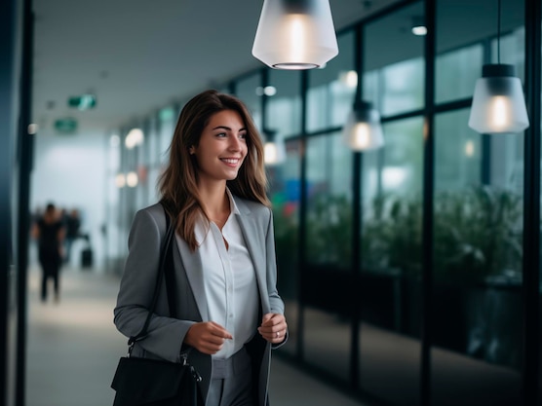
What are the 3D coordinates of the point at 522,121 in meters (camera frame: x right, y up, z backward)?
(1.39, 0.45, -4.28)

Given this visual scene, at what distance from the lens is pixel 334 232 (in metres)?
7.58

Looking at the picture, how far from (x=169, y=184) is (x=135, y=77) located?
9339 millimetres

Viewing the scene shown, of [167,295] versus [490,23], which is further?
[490,23]

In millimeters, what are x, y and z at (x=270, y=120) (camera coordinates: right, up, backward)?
(-6, 992, -9281)

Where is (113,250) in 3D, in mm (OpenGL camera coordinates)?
(-4165, -1264, -20505)

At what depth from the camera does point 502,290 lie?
5.00 m

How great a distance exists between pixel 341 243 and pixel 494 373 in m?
2.63

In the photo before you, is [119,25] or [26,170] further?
[119,25]

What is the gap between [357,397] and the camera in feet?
22.6

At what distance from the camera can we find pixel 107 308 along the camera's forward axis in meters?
12.9

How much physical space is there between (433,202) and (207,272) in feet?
12.8

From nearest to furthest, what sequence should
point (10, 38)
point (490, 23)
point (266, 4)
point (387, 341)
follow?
1. point (10, 38)
2. point (266, 4)
3. point (490, 23)
4. point (387, 341)

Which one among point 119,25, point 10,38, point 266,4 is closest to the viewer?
point 10,38

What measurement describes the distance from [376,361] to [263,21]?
4.59 meters

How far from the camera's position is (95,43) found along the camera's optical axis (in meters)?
8.94

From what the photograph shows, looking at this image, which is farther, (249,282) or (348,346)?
(348,346)

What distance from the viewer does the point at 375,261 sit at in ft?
22.1

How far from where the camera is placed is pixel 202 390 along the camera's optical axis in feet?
7.14

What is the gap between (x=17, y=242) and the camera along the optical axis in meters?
5.82

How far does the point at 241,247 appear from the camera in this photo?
2348mm

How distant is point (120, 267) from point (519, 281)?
14515 mm

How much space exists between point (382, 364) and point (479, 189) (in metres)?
2.05
